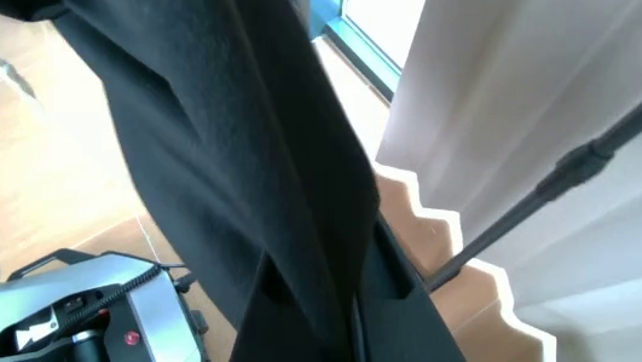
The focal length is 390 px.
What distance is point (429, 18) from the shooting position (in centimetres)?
81.8

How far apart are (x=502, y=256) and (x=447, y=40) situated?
22.57 inches

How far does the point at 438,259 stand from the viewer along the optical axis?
1.189 metres

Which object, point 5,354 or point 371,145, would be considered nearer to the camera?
point 5,354

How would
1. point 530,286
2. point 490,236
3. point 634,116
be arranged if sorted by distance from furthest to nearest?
point 530,286 → point 490,236 → point 634,116

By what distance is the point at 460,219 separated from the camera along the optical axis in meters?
1.191

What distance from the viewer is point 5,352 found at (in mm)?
780

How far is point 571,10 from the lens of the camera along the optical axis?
23.73 inches

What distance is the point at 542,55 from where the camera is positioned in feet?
2.235

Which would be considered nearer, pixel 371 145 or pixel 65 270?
pixel 65 270

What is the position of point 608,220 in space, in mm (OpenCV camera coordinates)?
(509, 72, 718)

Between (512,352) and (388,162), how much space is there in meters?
0.639

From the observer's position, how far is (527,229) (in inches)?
35.70

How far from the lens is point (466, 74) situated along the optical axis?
2.772 ft

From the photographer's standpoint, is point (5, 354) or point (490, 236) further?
point (5, 354)

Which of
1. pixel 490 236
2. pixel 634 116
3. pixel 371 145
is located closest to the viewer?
pixel 634 116

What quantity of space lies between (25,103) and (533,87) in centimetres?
157.8

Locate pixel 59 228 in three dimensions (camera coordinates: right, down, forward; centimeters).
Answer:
(-80.7, 14.6, 114.1)

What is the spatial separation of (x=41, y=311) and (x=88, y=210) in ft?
1.392

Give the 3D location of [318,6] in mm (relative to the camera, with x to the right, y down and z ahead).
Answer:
(-10, -625, 1426)

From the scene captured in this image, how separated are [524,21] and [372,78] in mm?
778

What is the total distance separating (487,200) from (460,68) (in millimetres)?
354

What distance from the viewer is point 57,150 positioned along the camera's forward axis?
4.150 ft
